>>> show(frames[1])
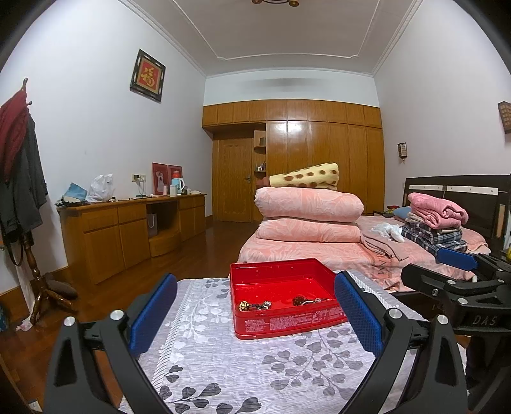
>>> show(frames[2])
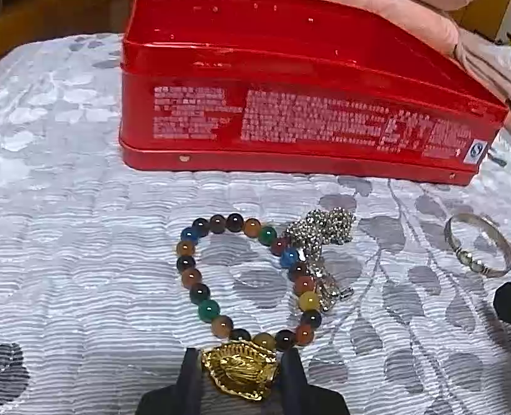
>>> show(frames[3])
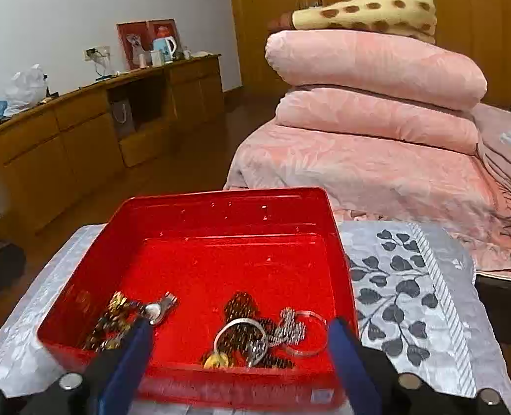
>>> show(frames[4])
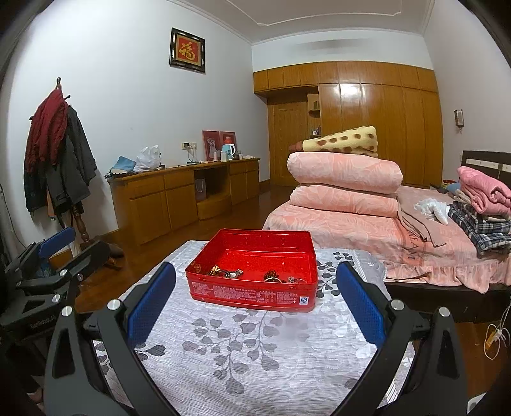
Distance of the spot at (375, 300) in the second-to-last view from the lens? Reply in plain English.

The camera is separated from the spot at (375, 300) in the second-to-last view by 0.9 ft.

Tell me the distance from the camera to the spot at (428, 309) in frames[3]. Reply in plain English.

The estimated depth of the spot at (428, 309) in frames[3] from the camera is 0.8 ft.

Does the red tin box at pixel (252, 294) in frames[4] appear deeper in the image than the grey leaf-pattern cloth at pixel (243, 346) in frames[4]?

Yes

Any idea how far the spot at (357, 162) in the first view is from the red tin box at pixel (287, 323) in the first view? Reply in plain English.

The distance from the spot at (357, 162) in the first view to the red tin box at pixel (287, 323) in the first view is 11.8 ft.

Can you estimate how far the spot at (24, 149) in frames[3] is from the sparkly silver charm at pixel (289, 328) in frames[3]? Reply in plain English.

The Euclidean distance from the sparkly silver charm at pixel (289, 328) in frames[3] to the spot at (24, 149) in frames[3] measures 5.0 ft.

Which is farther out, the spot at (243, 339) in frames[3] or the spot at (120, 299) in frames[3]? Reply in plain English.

Of the spot at (243, 339) in frames[3] and the spot at (120, 299) in frames[3], the more remote from the camera is the spot at (120, 299) in frames[3].

